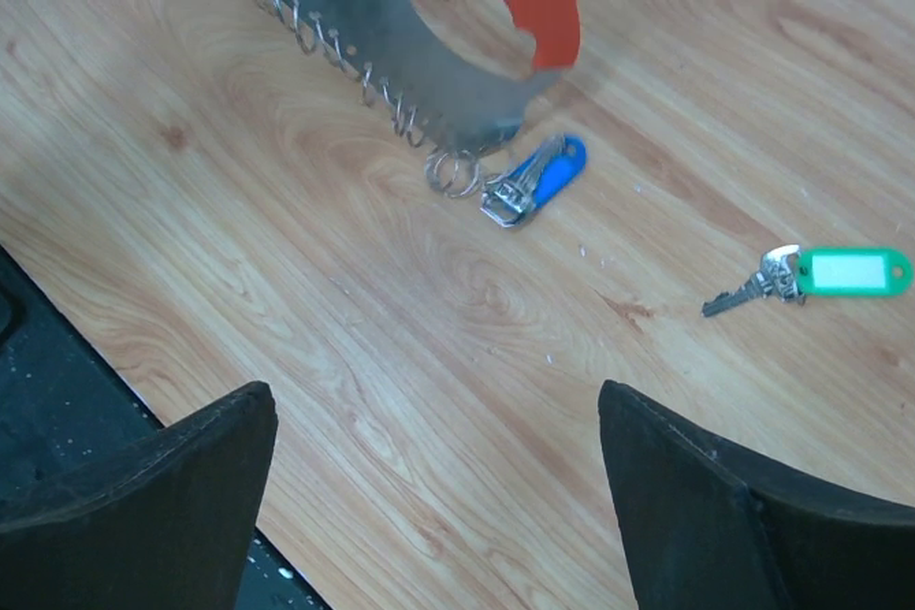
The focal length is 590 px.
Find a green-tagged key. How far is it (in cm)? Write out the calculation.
Pixel: (840, 272)
Opposite edges: (798, 272), (912, 272)
Size in the image = 912 - 798 = 114 px
Actual size ~ 4.8 cm
Distance = focal length * actual size / size in the image = 590 * 4.8 / 114 = 24.8 cm
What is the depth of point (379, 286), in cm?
29.7
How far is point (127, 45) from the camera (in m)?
0.339
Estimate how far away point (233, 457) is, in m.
0.120
